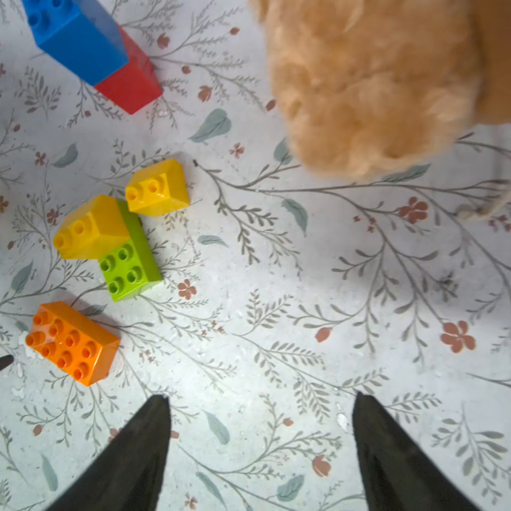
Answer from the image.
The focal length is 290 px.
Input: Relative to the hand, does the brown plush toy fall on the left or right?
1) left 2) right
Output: 2
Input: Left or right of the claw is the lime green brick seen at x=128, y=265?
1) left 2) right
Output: 1
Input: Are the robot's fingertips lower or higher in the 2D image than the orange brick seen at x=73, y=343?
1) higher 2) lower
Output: 2
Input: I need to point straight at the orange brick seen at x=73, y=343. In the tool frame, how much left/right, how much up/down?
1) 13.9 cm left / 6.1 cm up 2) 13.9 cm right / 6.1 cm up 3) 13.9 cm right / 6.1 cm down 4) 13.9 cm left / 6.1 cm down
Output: 4
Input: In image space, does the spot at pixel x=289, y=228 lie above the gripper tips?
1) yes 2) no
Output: 1
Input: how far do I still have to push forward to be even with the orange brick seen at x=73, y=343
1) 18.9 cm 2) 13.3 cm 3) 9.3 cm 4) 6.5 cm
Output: 3
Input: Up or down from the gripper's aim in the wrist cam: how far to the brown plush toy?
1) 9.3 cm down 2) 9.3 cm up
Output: 2
